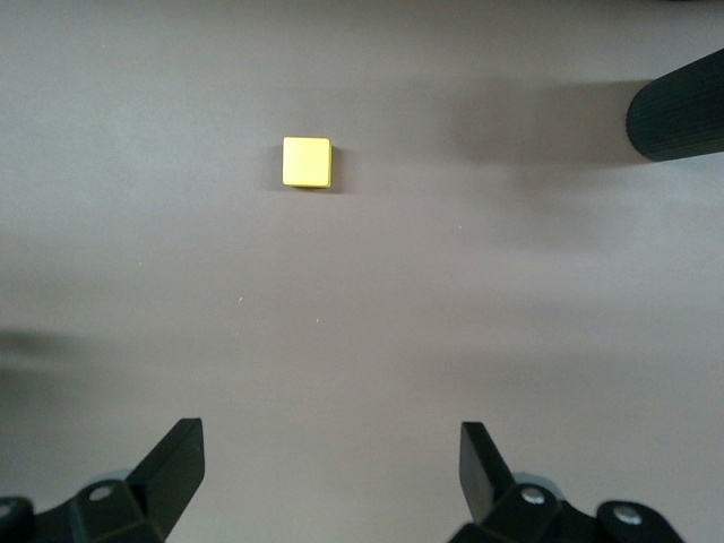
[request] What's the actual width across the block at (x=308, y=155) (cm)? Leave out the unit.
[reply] 5
